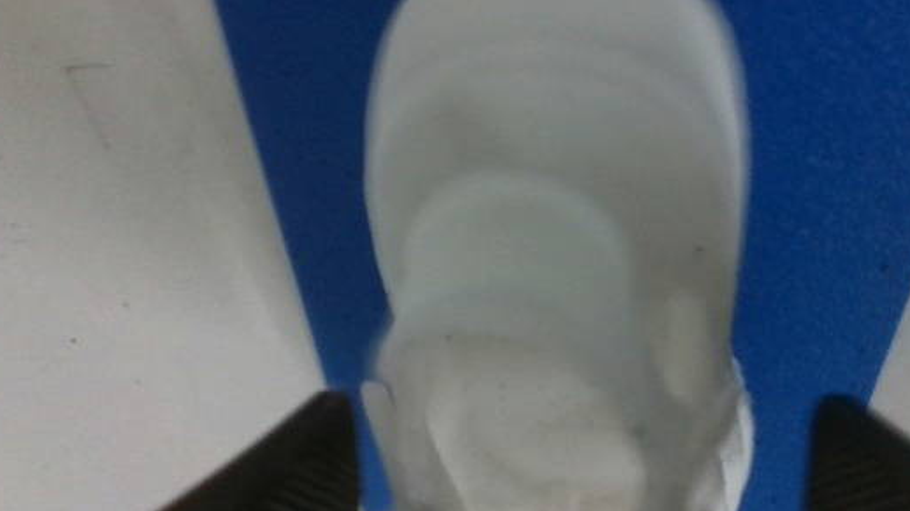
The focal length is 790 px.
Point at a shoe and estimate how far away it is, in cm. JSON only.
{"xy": [556, 276], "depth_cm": 13.2}
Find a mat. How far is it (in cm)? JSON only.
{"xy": [856, 151], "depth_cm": 11.9}
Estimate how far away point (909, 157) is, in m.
0.12
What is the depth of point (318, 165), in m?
0.13
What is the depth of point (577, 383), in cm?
13.1
